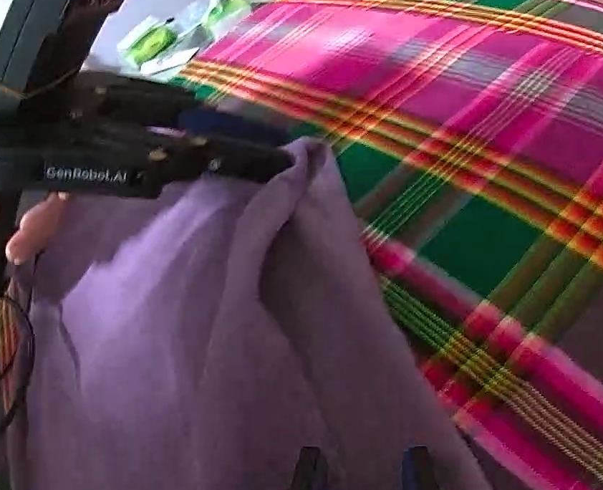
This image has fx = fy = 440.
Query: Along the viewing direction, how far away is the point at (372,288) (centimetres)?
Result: 16.0 centimetres
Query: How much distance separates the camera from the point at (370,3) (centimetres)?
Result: 34.1 centimetres
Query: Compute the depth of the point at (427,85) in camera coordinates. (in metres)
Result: 0.230 metres
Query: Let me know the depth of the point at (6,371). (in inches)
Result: 10.7 inches
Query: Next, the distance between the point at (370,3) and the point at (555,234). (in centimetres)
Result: 28.8 centimetres
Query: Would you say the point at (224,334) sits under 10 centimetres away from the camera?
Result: no
